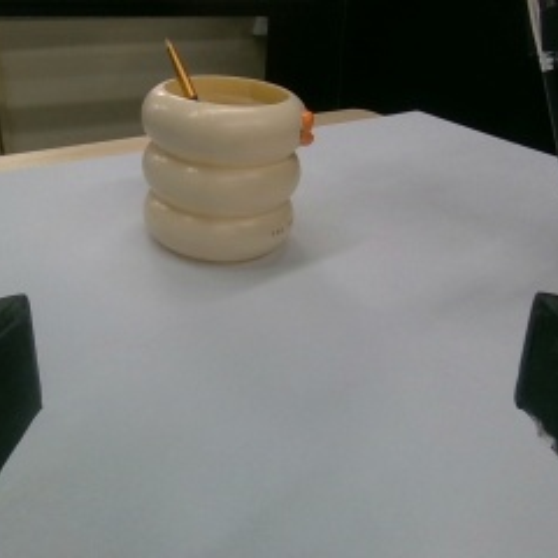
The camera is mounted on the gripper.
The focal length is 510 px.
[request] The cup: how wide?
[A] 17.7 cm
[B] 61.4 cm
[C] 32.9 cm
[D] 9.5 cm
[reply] D
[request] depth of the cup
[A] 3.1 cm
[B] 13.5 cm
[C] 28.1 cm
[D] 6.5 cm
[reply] C
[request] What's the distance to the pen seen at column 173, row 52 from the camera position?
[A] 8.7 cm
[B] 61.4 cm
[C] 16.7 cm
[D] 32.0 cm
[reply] D
